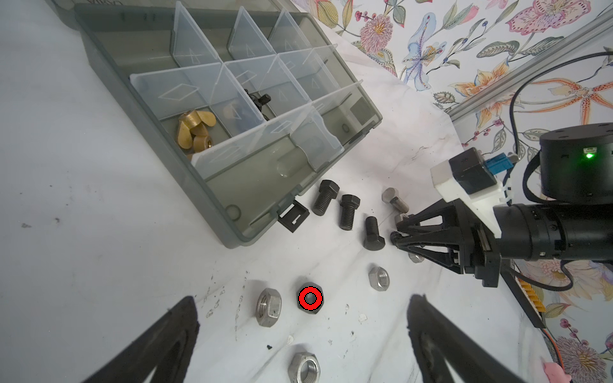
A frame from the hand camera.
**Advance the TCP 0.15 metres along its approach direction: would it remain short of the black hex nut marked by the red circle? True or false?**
false

